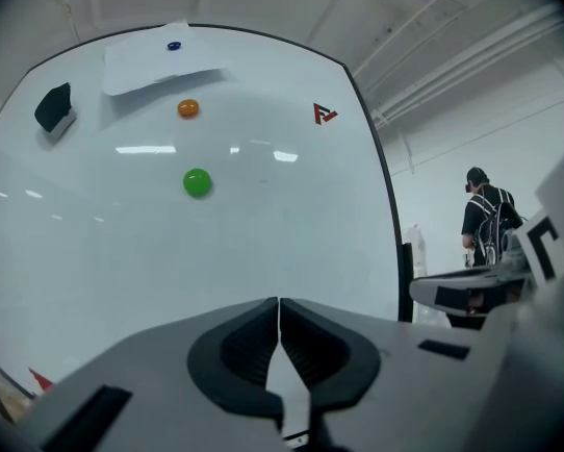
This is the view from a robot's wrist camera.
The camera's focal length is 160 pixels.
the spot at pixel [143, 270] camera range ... 13.0 cm
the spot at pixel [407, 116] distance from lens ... 177.2 cm
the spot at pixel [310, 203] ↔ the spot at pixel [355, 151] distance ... 16.2 cm
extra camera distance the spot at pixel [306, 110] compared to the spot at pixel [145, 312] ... 12.3 cm
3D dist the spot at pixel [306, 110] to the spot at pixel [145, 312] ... 37.9 cm
